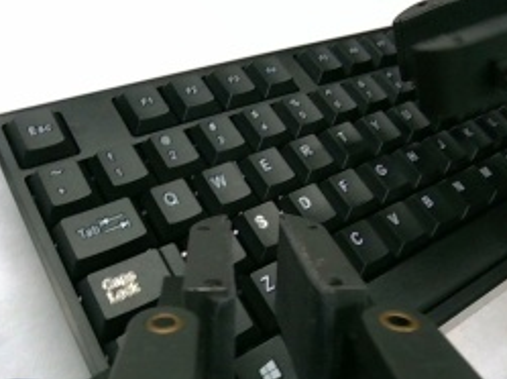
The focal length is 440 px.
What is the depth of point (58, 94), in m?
0.18
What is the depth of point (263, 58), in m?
0.19
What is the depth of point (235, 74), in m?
0.17
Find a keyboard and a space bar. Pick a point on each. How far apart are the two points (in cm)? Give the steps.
Keyboard: at (292, 131), depth ≈ 17.1 cm
Space bar: at (440, 267), depth ≈ 15.2 cm
Difference across the image ≈ 7.0 cm
Depth difference = 17.1 - 15.2 = 1.9 cm
Total distance = √(difference across the image² + depth difference²) = √(7.0² + 1.9²) = 7.3 cm
